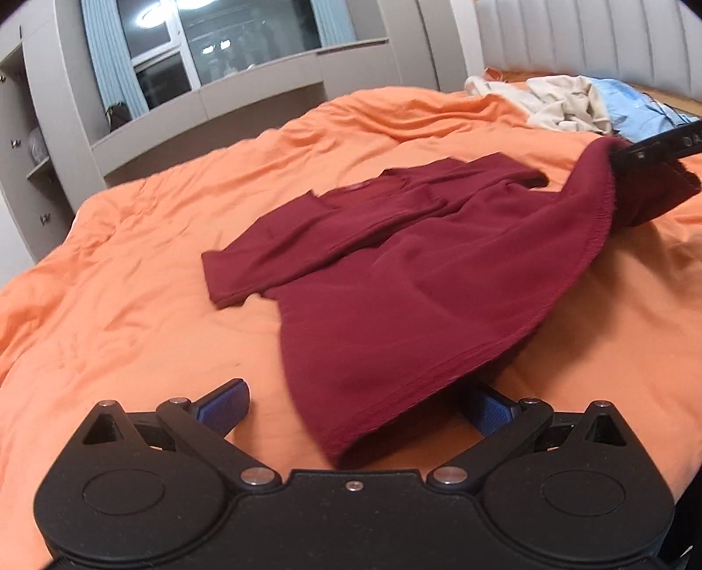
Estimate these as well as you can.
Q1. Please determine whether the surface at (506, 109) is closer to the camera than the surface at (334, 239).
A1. no

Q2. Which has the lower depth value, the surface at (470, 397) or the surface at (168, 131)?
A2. the surface at (470, 397)

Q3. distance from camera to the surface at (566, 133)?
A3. 541 mm

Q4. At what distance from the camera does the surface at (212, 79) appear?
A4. 1862 mm

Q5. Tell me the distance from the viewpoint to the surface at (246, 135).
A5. 1686 mm

